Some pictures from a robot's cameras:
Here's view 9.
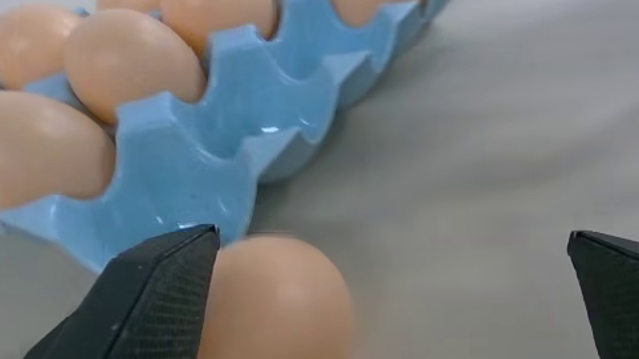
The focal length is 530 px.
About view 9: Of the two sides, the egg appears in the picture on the left.
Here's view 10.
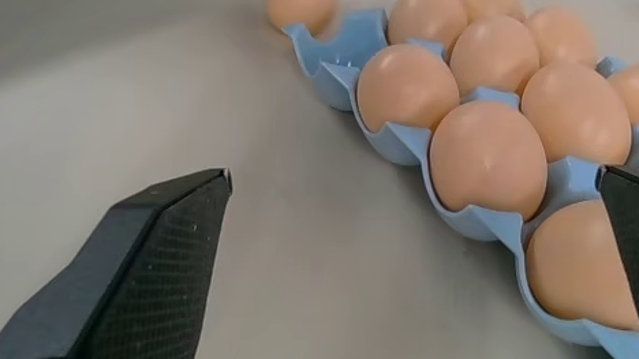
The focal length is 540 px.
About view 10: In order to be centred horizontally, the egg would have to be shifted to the left.
